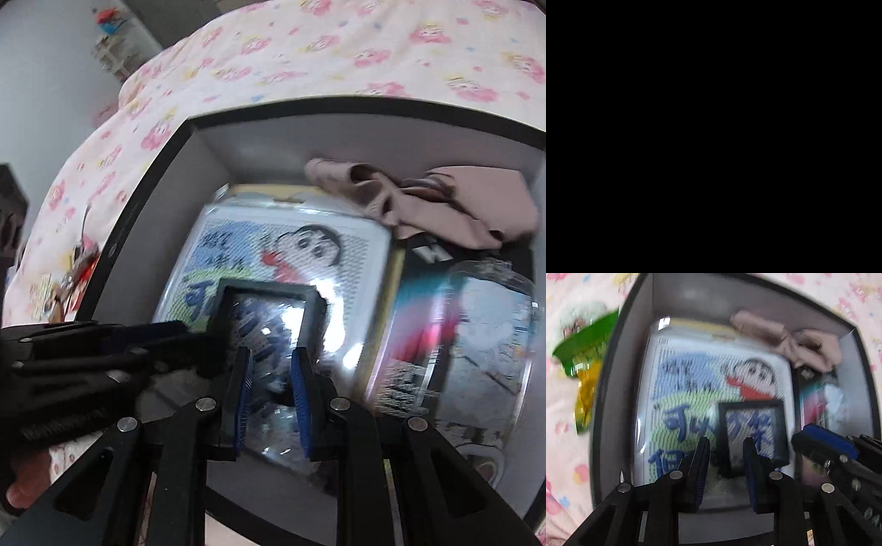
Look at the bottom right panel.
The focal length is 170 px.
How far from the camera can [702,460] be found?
0.100 metres

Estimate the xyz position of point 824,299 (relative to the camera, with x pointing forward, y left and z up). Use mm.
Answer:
(319, -288, 289)

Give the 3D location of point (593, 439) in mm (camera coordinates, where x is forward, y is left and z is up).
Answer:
(77, 66, -17)

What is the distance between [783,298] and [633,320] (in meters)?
0.161

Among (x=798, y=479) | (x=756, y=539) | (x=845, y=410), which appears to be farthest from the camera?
(x=845, y=410)

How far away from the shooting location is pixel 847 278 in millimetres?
329

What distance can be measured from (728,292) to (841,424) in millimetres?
227

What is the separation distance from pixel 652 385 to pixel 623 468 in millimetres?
79

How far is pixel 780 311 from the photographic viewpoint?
7.03 inches

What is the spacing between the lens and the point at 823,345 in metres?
0.185

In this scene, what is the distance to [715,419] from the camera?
0.534ft

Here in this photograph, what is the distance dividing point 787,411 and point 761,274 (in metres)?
0.304

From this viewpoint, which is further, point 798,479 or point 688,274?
point 798,479

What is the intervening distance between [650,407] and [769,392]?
12.1 centimetres

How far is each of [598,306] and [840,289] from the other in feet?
2.046

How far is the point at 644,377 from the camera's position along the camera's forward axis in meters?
0.152

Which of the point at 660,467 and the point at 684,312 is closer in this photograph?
the point at 660,467

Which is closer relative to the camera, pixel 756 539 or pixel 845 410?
pixel 756 539

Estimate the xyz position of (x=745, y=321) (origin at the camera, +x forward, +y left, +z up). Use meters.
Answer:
(0.183, -0.036, 0.104)

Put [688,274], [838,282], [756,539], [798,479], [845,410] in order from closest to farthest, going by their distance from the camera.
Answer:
[756,539] < [688,274] < [798,479] < [845,410] < [838,282]

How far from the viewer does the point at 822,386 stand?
0.653 ft

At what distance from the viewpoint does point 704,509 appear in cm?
14.6

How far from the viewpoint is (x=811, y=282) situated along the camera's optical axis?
1.066 ft
